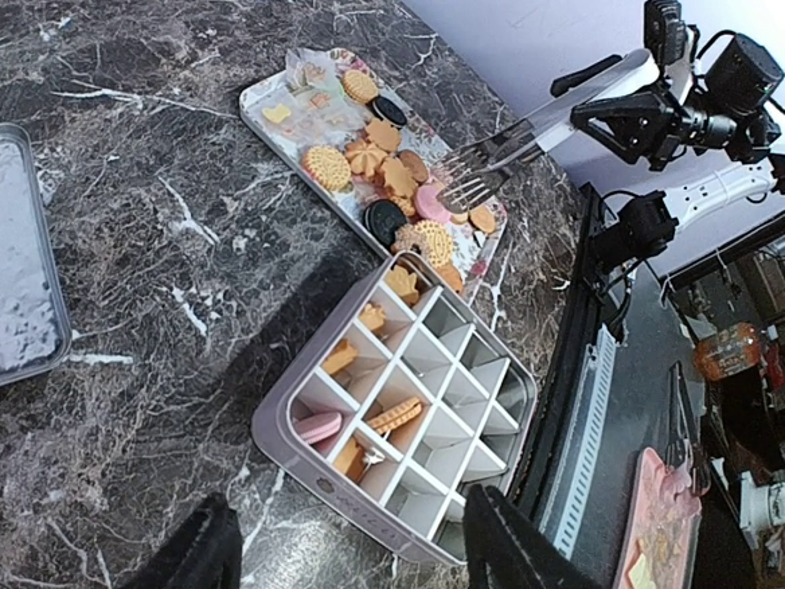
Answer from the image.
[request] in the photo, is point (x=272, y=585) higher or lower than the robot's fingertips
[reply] lower
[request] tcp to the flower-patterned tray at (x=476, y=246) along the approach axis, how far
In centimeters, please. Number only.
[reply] 40.9
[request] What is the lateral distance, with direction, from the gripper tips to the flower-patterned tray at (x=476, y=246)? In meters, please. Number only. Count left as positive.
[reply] -0.145
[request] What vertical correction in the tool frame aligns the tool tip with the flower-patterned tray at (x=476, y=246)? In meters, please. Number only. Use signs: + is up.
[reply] -0.095
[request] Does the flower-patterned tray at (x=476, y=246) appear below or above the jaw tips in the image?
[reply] above
